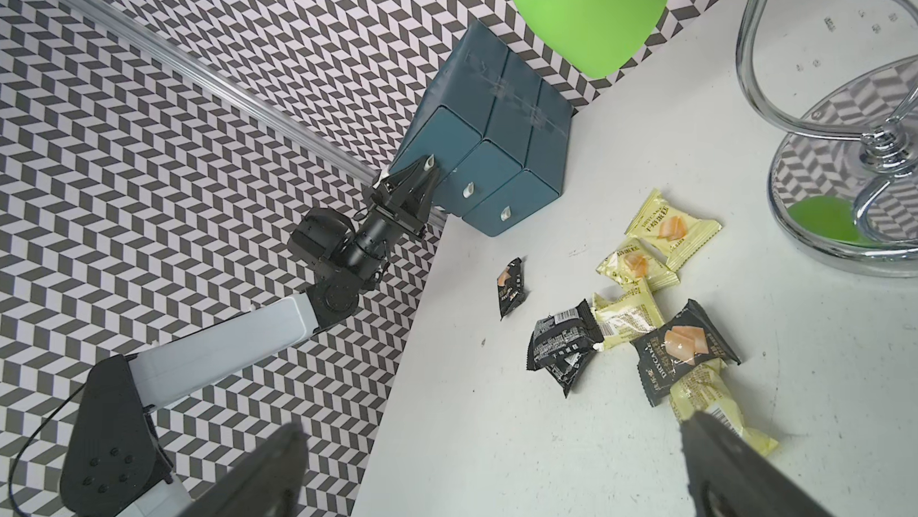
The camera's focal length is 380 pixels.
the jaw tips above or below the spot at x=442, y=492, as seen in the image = above
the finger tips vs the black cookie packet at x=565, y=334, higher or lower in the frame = lower
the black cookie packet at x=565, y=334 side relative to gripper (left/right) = right
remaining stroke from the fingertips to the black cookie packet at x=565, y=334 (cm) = 23
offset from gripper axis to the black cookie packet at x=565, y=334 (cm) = right by 9; down by 19
